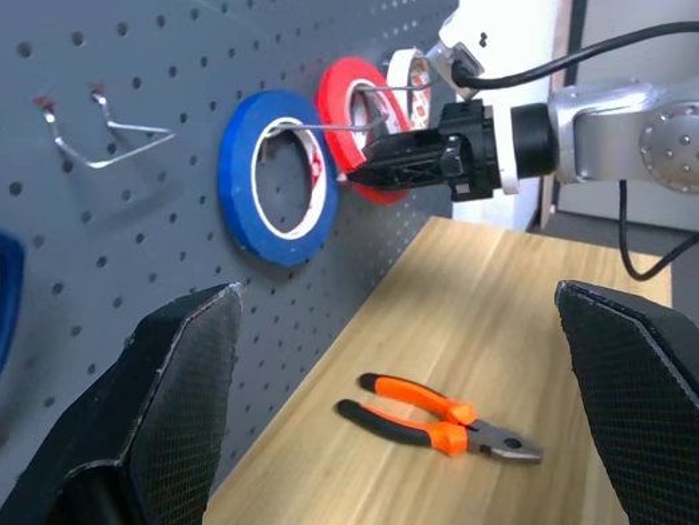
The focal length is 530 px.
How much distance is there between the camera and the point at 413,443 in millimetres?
385

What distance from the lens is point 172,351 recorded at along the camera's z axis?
0.239ft

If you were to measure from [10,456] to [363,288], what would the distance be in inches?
13.85

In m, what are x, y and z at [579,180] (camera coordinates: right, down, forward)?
(0.157, -0.057, 0.359)

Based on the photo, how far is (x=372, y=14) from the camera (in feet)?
1.424

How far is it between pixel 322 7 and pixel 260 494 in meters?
0.343

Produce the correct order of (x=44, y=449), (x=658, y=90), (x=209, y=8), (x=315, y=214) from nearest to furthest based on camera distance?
(x=44, y=449) < (x=209, y=8) < (x=658, y=90) < (x=315, y=214)

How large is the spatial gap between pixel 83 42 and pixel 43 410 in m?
0.166

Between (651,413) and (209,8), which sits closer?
(651,413)

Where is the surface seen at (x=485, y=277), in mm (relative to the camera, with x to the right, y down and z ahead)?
(146, 17, 566)

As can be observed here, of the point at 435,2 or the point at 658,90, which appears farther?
the point at 435,2

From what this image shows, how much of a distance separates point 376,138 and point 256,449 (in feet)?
0.849

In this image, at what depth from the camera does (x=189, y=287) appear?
308 mm

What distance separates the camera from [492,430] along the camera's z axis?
384mm

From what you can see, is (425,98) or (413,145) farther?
(425,98)

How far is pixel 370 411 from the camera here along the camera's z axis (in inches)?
15.78

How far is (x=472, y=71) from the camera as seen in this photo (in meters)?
0.373

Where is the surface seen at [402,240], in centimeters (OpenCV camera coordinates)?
(6.2, -2.6, 61.8)

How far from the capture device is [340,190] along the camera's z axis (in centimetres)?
45.1

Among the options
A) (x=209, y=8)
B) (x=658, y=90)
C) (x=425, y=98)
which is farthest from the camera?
(x=425, y=98)

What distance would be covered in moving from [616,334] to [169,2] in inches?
10.09

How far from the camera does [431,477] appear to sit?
0.365 metres

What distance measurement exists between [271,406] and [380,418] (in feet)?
0.284
